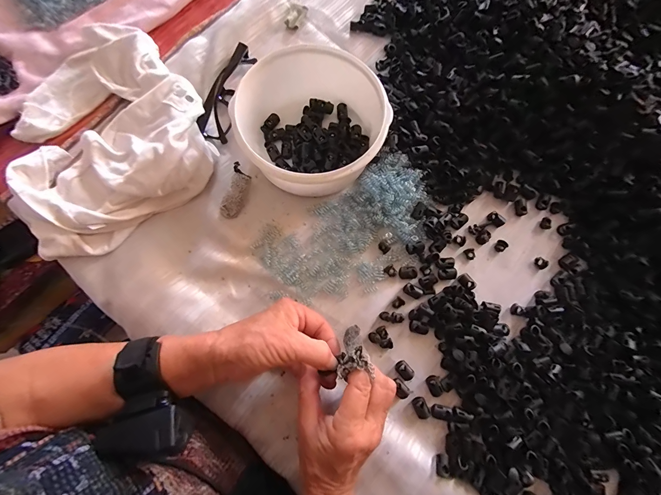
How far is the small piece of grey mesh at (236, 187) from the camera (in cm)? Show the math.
Opposite edges: (238, 161), (221, 215)
Real size: about 6.7 cm
Size in pixels = sqrt((238 - 221)^2 + (215 - 161)^2) = 57 px
Focal length: about 310 px
Depth = focal length * real size / size in pixels = 310 * 6.7 / 57 = 36.4 cm
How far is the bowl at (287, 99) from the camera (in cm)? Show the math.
Opposite edges: (230, 116), (392, 116)
Real size: about 18.5 cm
Size in pixels = 392 - 230 = 162 px
Depth = focal length * real size / size in pixels = 310 * 18.5 / 162 = 35.4 cm
